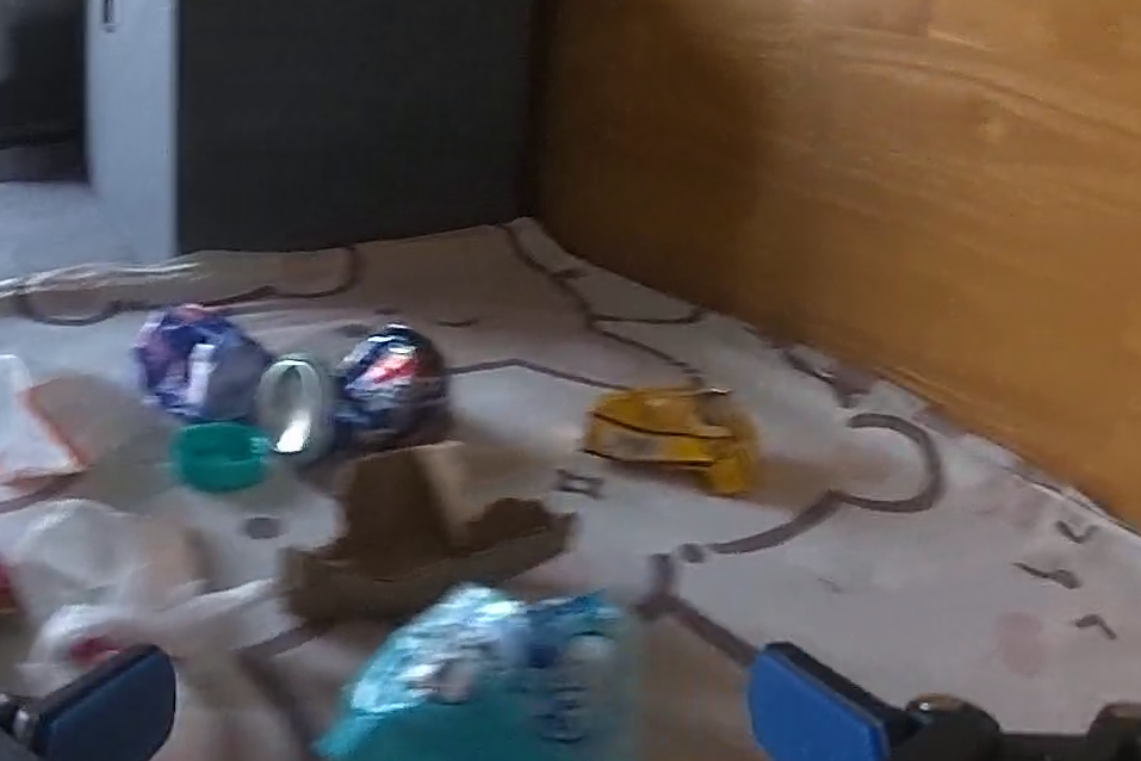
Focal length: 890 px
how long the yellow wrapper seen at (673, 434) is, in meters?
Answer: At its longest, the yellow wrapper seen at (673, 434) measures roughly 0.095 meters.
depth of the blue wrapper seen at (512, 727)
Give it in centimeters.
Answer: Seen from the camera, the blue wrapper seen at (512, 727) lies at a depth of 26.2 centimeters.
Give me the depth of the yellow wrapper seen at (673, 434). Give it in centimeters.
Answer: Seen from the camera, the yellow wrapper seen at (673, 434) lies at a depth of 48.2 centimeters.
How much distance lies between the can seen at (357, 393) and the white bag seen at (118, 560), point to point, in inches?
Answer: Measured point to point, the can seen at (357, 393) and the white bag seen at (118, 560) are 7.3 inches apart.
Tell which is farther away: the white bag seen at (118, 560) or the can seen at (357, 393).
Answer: Out of the white bag seen at (118, 560) and the can seen at (357, 393), the one further from the camera is the can.
